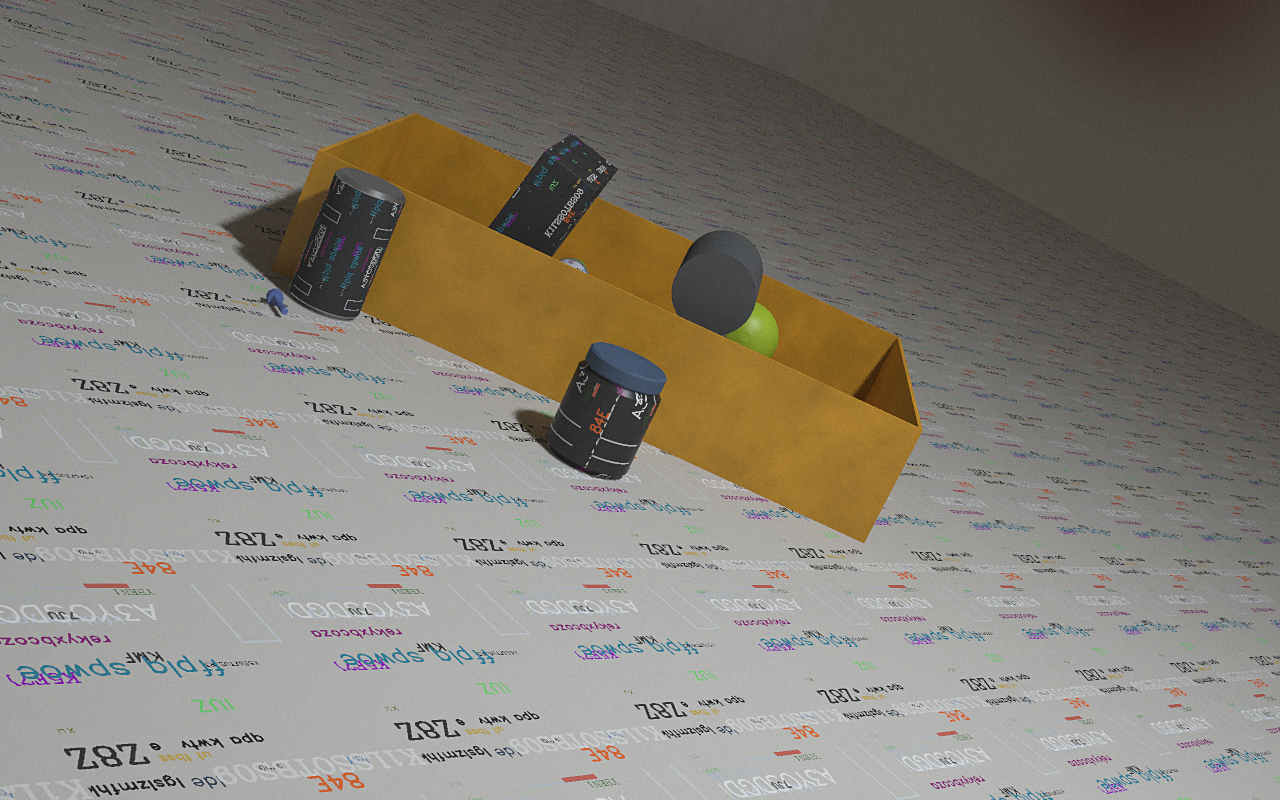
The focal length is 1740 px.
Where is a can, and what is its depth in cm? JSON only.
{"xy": [347, 244], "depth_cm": 151.4}
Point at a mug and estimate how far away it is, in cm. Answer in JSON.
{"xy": [718, 282], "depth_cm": 159.9}
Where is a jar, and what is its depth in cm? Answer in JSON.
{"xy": [606, 411], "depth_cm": 143.0}
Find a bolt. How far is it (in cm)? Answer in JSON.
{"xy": [276, 300], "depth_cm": 149.0}
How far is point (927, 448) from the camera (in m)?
2.07
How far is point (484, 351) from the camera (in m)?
1.60
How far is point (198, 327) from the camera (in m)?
1.37
